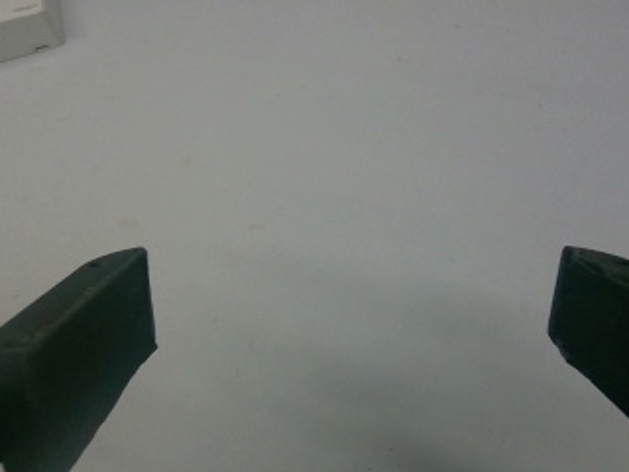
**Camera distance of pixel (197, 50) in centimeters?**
28.7 centimetres

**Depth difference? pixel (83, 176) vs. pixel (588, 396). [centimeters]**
8.0 centimetres

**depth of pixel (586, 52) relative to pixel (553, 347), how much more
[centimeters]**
10.3 centimetres

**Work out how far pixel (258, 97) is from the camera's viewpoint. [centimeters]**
24.3 centimetres

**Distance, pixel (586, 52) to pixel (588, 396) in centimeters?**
20.5 centimetres

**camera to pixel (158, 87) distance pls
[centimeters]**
26.0 centimetres

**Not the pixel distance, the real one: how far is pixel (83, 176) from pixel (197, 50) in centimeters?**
12.8 centimetres

